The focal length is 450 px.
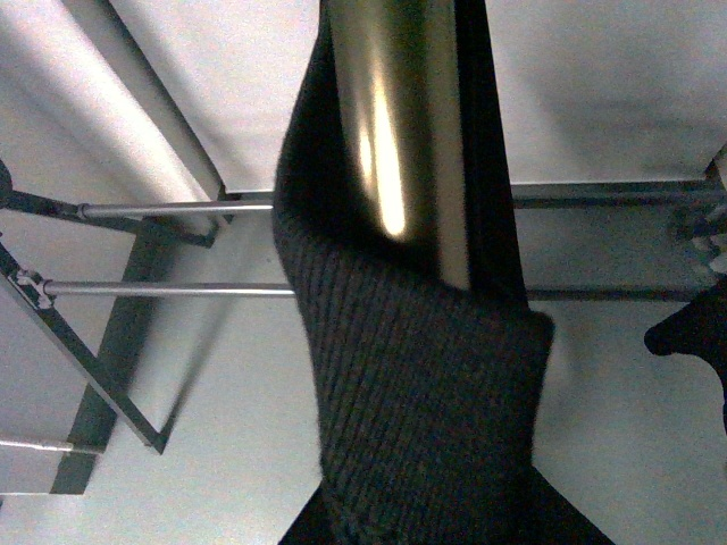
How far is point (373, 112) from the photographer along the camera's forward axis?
0.07 m

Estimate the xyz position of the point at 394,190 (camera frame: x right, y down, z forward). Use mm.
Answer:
(5, -14, 72)

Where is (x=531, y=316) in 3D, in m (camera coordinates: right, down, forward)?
(0.023, 0.005, 0.062)

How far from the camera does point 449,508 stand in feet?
0.21

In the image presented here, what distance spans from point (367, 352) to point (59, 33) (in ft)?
3.58

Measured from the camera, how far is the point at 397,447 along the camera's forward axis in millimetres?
64

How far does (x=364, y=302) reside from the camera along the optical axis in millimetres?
63

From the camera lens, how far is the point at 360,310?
63 mm

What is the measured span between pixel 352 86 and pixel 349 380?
0.152ft

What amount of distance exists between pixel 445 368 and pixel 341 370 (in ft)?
0.05

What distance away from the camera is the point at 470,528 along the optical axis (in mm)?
64

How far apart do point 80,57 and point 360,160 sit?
1.09 metres

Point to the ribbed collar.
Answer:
(419, 396)

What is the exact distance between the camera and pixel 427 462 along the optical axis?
6.4 cm

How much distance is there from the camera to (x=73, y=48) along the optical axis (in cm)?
88.1

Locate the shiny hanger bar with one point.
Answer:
[386,135]
